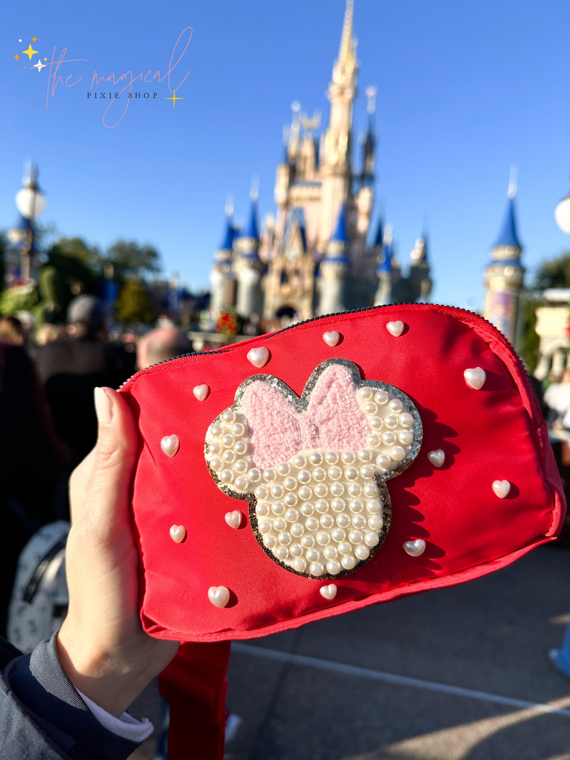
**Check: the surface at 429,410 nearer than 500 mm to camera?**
no

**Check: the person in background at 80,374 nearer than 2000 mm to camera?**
no

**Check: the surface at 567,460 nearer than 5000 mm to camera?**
yes

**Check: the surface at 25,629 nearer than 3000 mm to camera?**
yes

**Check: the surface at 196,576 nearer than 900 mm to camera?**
no

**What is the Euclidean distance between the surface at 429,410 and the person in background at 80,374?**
194.6 cm

